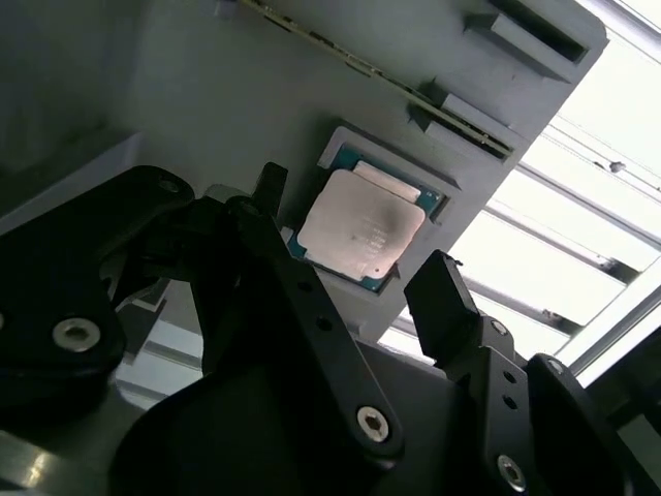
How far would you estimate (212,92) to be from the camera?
0.155m

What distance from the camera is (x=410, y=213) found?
0.164m

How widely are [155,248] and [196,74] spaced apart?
87 mm

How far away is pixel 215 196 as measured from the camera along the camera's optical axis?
0.116m

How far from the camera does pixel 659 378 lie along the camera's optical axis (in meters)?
1.306

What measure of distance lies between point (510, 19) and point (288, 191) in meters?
0.101

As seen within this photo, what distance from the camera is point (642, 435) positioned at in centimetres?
141.5

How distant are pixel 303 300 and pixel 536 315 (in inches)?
7.21

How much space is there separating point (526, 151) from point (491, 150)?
0.105 ft

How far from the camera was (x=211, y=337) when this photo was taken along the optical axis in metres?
0.099

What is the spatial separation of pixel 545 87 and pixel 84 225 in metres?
0.159

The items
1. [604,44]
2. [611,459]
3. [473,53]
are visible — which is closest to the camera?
[611,459]

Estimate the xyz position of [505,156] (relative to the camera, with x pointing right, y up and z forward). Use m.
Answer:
(0.062, 0.031, 0.142)

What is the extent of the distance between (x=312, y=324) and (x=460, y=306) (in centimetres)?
6.6

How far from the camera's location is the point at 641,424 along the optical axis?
1.417 m

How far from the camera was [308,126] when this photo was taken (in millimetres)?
161

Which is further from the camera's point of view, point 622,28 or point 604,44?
point 622,28

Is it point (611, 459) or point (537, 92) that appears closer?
point (611, 459)

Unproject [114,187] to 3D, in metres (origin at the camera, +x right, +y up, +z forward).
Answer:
(-0.049, 0.013, 0.092)

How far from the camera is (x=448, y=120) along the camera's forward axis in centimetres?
13.6

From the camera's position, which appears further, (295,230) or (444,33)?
(295,230)

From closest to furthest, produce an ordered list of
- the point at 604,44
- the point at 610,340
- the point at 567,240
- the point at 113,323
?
the point at 113,323, the point at 604,44, the point at 567,240, the point at 610,340

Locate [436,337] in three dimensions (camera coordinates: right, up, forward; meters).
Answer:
(0.033, -0.028, 0.126)
